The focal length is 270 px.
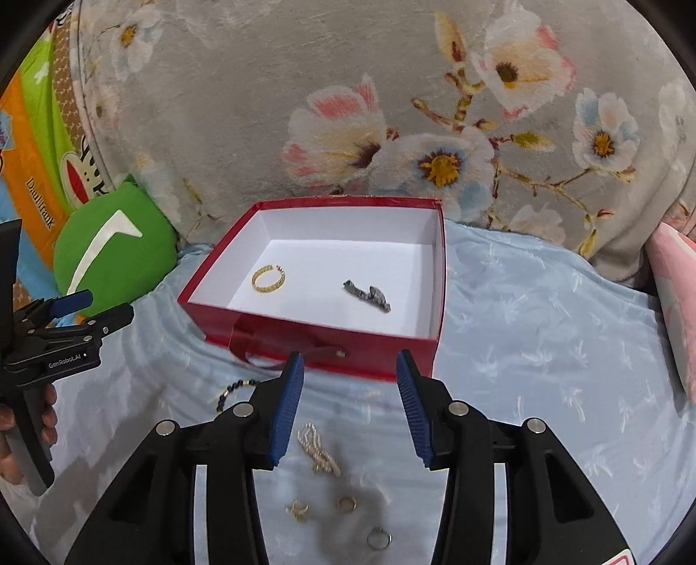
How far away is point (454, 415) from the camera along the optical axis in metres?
0.070

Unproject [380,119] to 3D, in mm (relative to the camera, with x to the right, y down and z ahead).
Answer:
(44, -255, 338)

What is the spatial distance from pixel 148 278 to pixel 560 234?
879 mm

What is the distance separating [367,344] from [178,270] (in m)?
0.491

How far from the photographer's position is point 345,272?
1.395 feet

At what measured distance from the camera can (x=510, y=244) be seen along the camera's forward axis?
399mm

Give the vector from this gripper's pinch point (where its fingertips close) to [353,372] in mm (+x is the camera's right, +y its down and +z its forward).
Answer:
(2, 58, 177)

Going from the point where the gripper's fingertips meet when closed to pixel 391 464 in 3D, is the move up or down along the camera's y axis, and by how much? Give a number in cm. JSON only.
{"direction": "down", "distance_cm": 12.9}

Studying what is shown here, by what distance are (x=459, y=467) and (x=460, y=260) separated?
397mm

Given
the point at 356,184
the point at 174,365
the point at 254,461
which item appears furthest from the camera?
the point at 356,184

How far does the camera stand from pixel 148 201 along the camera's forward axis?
0.483 meters

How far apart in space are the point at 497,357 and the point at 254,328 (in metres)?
0.299

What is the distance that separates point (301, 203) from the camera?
0.441 m

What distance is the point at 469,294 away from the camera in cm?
37.4

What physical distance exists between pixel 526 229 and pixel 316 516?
1.801 feet

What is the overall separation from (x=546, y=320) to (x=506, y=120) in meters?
0.304

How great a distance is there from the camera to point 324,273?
43.2 cm

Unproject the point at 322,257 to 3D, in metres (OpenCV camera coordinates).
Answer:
(-0.048, -0.060, 0.460)

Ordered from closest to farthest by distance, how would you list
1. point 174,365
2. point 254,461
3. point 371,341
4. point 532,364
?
1. point 254,461
2. point 371,341
3. point 532,364
4. point 174,365

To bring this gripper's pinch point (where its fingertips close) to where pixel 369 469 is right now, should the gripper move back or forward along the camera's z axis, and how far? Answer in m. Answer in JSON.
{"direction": "forward", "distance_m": 0.088}

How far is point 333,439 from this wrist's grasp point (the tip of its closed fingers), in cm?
16.4

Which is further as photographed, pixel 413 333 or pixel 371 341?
pixel 413 333

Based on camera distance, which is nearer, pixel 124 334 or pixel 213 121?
pixel 213 121

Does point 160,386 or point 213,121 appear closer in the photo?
point 160,386

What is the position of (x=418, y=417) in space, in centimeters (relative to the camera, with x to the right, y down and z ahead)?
(2.2, 4.1, 7.9)

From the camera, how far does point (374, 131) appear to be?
35.4cm

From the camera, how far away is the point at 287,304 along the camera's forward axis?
1.303 ft
